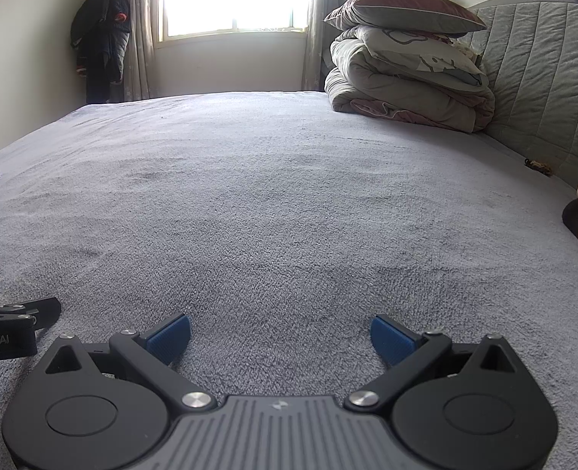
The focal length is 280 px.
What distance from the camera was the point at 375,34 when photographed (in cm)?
62.9

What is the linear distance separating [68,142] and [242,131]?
512mm

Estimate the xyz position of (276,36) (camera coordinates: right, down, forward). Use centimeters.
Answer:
(-8.9, -171.0, 200.9)

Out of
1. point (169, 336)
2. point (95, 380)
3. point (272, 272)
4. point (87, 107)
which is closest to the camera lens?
point (95, 380)

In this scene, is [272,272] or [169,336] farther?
[272,272]

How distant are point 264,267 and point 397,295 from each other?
8.7cm

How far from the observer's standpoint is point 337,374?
4.50 inches

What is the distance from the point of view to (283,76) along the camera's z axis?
7.191 ft

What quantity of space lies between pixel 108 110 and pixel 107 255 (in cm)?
134.3

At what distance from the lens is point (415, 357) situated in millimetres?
72

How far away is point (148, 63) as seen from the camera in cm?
196.0

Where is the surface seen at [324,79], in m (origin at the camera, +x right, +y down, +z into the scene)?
(0.292, -1.265, 2.050)

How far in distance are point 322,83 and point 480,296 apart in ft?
7.649

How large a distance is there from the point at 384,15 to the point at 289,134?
50.0cm

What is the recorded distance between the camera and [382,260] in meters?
0.193

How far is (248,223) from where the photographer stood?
232mm

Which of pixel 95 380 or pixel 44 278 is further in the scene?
pixel 44 278

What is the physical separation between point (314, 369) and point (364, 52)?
2.648ft

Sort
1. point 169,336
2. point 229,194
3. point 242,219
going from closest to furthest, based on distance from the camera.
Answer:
point 169,336, point 242,219, point 229,194

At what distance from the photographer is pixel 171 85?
7.130 ft

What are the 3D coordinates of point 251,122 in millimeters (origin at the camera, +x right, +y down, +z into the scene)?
(-84, -255, 606)

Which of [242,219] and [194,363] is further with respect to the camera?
[242,219]

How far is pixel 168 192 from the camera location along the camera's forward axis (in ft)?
0.932
